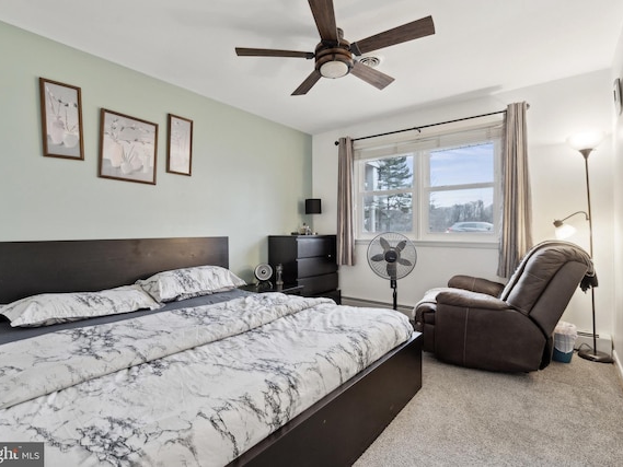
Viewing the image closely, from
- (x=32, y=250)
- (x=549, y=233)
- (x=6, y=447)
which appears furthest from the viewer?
(x=549, y=233)

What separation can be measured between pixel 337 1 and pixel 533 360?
2.72 metres

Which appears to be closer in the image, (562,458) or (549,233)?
(562,458)

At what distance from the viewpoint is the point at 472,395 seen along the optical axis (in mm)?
2168

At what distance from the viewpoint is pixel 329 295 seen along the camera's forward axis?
430 cm

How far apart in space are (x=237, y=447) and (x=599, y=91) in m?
3.85

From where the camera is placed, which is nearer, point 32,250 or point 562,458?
point 562,458

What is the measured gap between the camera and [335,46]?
6.69 feet

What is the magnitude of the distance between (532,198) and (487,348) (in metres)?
1.62

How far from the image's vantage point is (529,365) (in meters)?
2.30

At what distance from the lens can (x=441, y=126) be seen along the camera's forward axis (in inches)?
144

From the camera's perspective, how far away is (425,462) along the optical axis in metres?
1.56

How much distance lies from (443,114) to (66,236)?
3.77 meters

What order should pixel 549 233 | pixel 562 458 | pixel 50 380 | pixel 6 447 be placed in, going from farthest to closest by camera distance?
pixel 549 233
pixel 562 458
pixel 50 380
pixel 6 447

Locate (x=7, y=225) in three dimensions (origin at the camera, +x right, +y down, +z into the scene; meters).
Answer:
(-2.06, -0.05, 2.29)

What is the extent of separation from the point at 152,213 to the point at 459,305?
2754 mm

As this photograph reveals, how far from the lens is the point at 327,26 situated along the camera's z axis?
73.7 inches

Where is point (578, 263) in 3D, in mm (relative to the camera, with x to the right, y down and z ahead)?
(1823, 202, 2220)

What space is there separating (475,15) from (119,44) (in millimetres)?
2557

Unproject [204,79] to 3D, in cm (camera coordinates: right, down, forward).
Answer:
(-100, -144, 310)

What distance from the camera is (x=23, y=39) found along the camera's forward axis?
2362 mm

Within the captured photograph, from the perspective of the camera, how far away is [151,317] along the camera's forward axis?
2001mm

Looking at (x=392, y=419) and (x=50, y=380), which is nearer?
(x=50, y=380)
